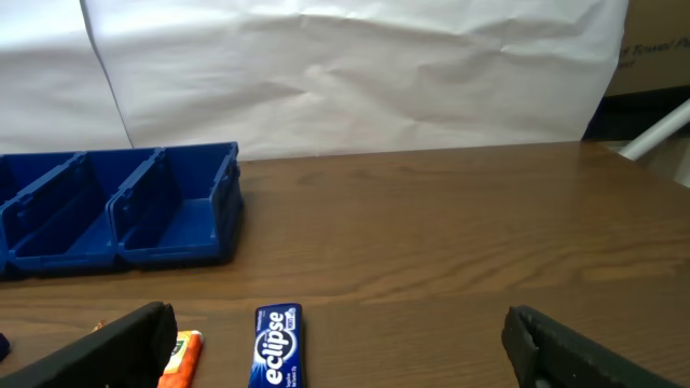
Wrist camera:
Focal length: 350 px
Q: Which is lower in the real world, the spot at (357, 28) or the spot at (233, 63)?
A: The spot at (233, 63)
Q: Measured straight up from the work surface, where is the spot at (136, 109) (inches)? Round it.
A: ~4 inches
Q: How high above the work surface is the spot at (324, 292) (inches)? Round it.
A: ~0 inches
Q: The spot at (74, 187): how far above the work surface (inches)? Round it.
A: ~2 inches
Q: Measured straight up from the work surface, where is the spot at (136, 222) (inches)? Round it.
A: ~2 inches
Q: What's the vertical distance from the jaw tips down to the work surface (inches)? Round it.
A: ~7 inches
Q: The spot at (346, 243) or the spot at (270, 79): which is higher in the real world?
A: The spot at (270, 79)
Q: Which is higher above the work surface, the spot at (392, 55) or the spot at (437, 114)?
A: The spot at (392, 55)
